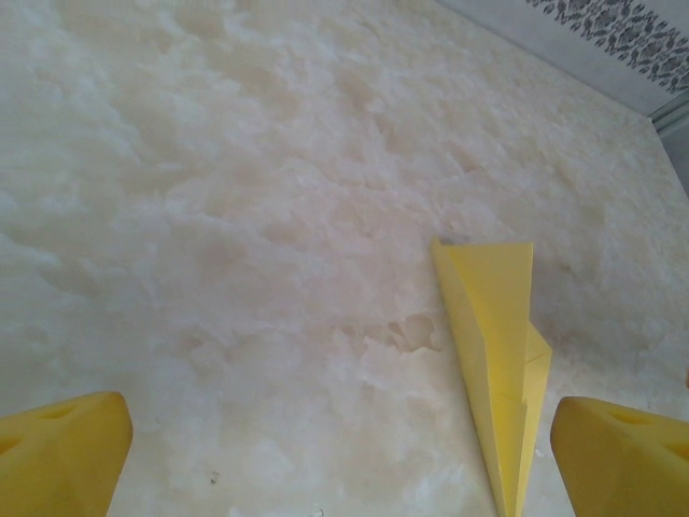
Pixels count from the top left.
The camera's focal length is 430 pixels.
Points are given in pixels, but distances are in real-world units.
The distance of point (231,450) from point (476,42) is about 53.3 cm.
The depth of point (230,36) is 32.4 cm.
With point (231,450) set to zero depth, point (476,42) sits at 31.4 cm.
Checking point (498,49) against point (444,245), the one with less depth is point (444,245).
